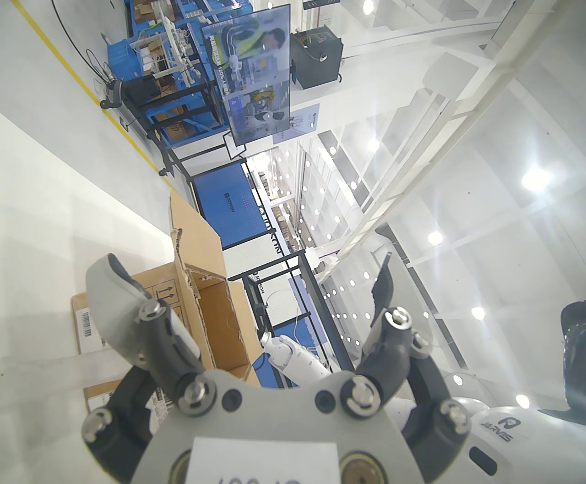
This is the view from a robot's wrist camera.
[request] Please determine whether the spot at column 322, row 259 is closer to the camera than the spot at column 248, row 154.
A) Yes
B) No
[reply] B
[request] How much more distant from the viewpoint is the spot at column 150, row 138 than the spot at column 214, row 56?
A) 2 ft
B) 1 ft
[reply] A
[request] the spot at column 116, row 97 further than 3 ft from cam
A) Yes
B) No
[reply] A
